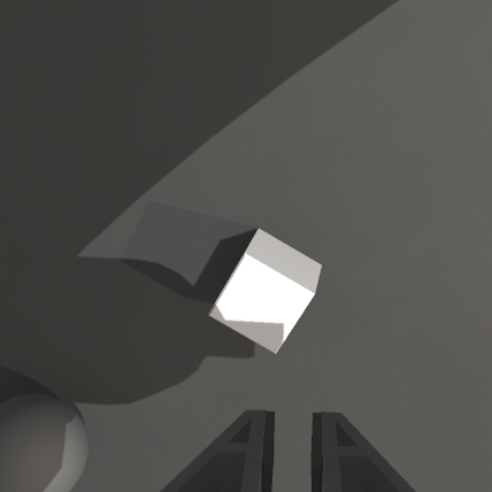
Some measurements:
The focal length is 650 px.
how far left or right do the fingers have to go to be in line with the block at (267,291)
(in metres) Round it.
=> From here, 0.01 metres left.
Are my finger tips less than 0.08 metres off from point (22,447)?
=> no
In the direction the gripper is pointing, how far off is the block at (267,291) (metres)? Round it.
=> Still 0.09 metres.
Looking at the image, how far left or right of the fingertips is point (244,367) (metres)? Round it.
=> Should be 0.02 metres left.
